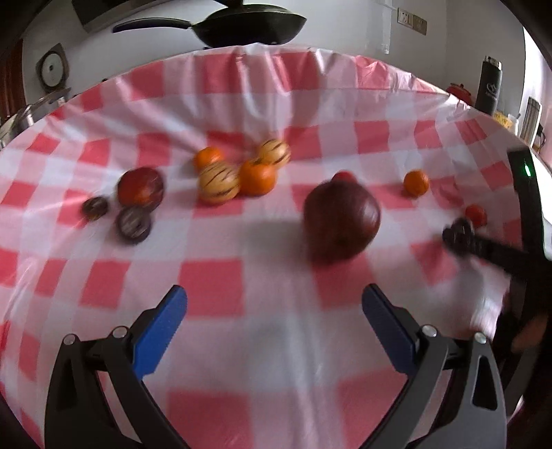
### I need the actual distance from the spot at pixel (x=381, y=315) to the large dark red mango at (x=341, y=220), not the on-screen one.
Around 7.5 cm

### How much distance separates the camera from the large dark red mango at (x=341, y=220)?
Around 14.4 cm

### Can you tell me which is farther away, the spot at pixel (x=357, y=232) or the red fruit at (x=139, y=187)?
The red fruit at (x=139, y=187)

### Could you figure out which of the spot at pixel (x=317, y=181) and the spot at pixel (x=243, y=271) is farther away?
The spot at pixel (x=317, y=181)

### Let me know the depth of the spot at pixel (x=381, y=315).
Around 8.4 cm

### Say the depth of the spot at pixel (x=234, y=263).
Around 17.5 cm

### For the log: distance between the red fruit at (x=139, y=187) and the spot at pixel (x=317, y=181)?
Around 21.4 cm

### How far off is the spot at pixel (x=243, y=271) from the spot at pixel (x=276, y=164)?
Around 15.3 cm

